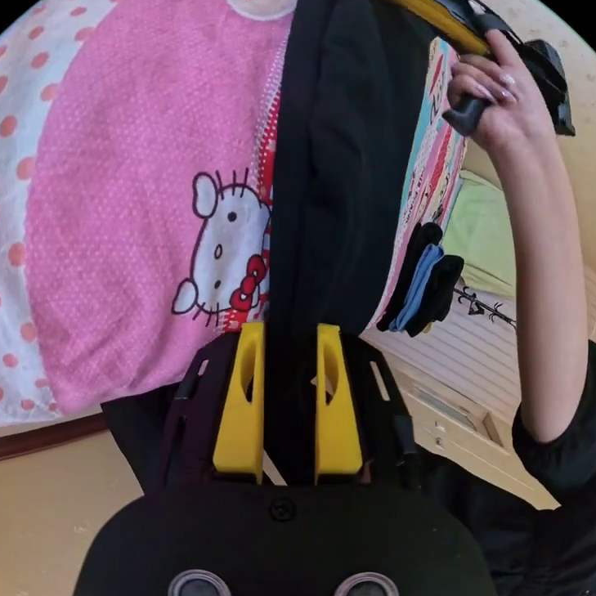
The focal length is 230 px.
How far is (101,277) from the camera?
0.073 meters

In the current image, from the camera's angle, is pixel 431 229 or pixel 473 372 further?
pixel 473 372

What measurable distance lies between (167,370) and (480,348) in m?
2.820

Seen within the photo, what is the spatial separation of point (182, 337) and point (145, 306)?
0.109 ft

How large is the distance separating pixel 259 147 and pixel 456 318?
264.3cm

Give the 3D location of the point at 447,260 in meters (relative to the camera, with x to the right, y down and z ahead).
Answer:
(0.446, -0.124, 0.606)

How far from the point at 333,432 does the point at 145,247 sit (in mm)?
103

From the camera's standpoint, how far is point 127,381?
0.337 feet

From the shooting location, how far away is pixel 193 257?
0.344 feet

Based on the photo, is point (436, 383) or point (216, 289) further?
point (436, 383)

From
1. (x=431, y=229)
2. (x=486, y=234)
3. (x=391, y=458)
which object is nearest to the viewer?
(x=391, y=458)

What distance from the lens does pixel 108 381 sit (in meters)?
0.092

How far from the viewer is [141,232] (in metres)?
0.081

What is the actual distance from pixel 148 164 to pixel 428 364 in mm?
2913

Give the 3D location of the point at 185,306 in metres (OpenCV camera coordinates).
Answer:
(-0.059, 0.003, 0.113)

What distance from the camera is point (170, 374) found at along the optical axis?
0.129 meters

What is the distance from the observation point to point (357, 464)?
5.6 cm

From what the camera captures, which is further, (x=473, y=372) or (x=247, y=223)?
(x=473, y=372)

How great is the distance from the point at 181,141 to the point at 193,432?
11.4 centimetres

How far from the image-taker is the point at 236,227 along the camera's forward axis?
119 millimetres

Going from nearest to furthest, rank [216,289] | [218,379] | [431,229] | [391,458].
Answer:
[391,458] < [218,379] < [216,289] < [431,229]

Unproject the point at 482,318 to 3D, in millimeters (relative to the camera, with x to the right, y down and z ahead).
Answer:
(1931, 148, 1944)

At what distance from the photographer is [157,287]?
9.5 cm
